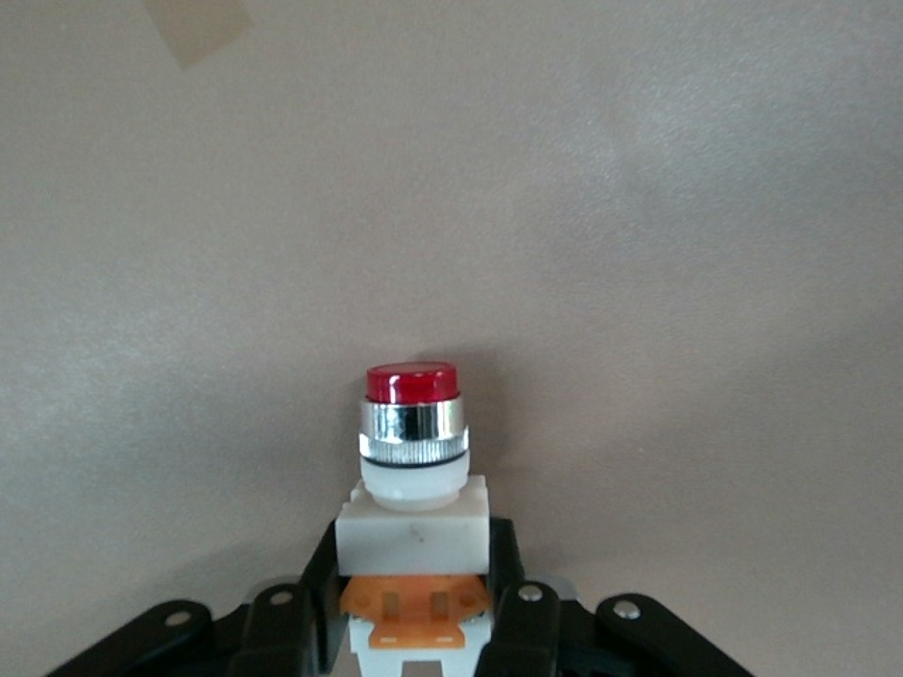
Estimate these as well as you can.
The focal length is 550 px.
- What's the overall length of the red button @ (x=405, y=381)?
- 2.3 cm
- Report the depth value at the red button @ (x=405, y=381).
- 13.5 cm
